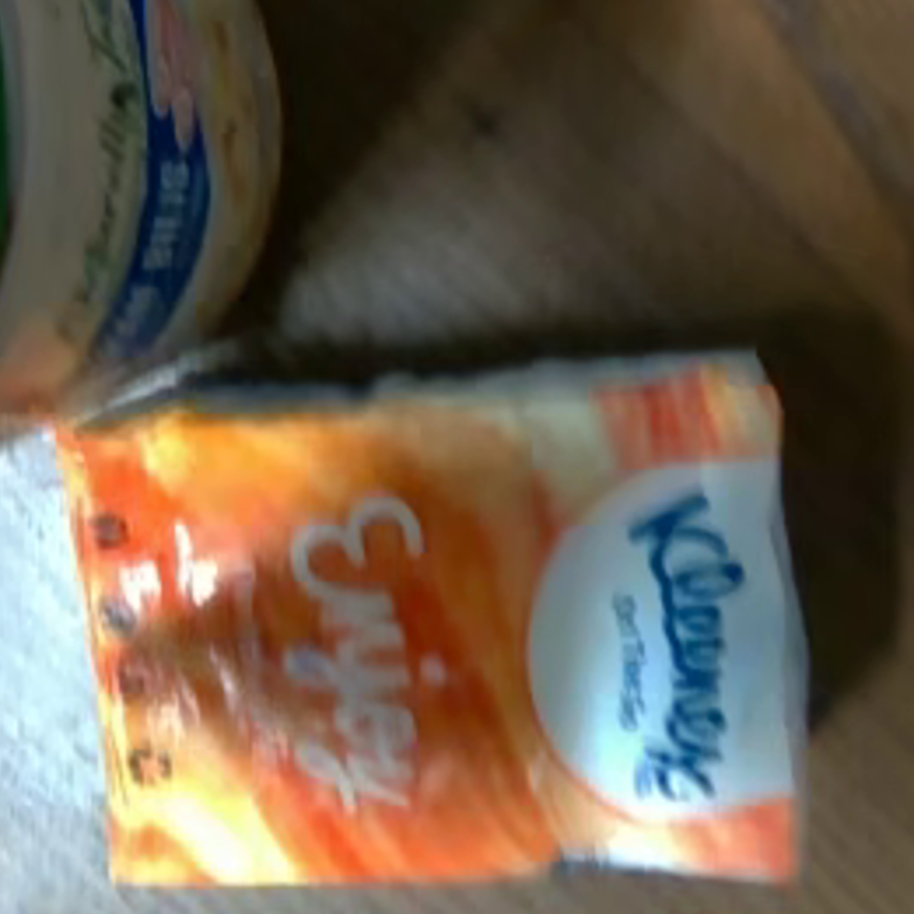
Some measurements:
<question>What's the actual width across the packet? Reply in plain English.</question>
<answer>About 69 millimetres across.</answer>
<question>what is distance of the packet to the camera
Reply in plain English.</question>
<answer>I'd say 108 millimetres.</answer>
